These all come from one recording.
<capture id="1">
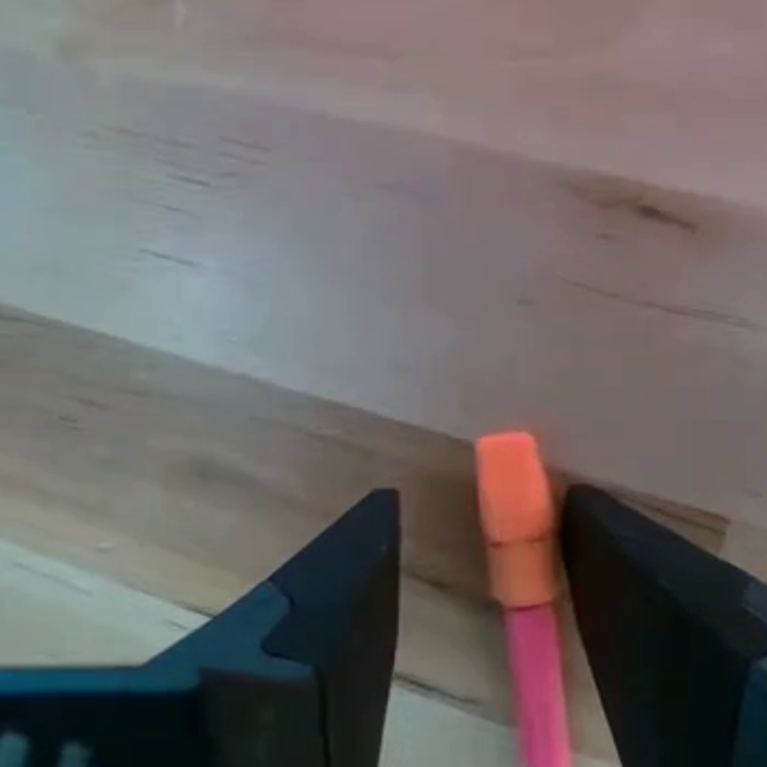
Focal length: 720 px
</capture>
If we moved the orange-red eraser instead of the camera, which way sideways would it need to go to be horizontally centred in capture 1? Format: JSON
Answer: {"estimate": "left"}
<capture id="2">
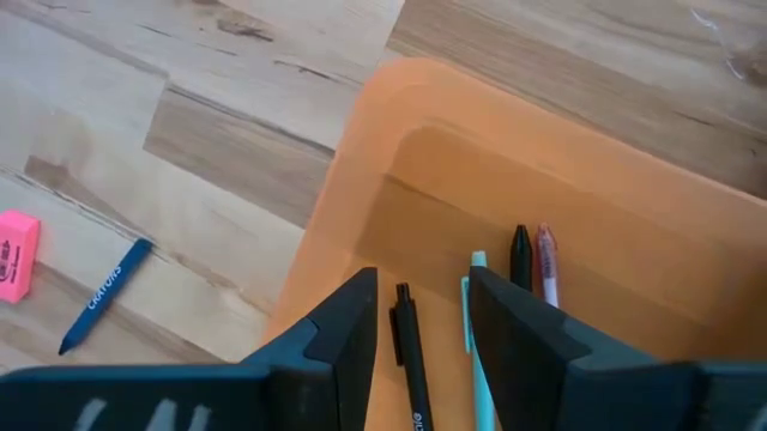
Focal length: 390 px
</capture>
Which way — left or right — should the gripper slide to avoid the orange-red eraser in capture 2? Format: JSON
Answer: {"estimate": "right"}
